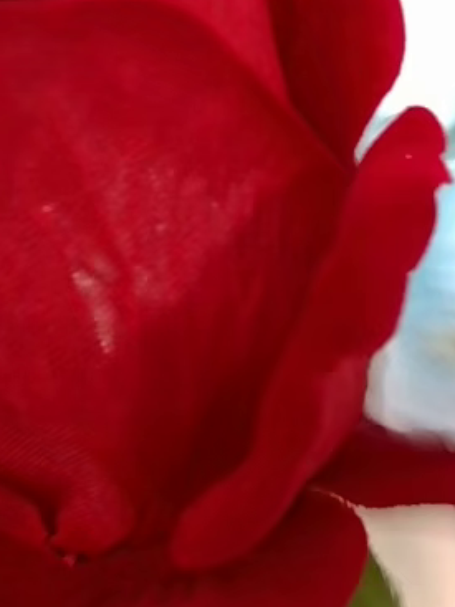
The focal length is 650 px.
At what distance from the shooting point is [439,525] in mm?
182

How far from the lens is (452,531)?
0.18 meters

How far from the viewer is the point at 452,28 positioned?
0.18 meters

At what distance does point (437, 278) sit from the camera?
0.553ft

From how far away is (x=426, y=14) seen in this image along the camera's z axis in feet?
0.58

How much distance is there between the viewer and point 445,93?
0.17 metres

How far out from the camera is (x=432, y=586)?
183 mm

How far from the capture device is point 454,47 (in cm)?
17.7
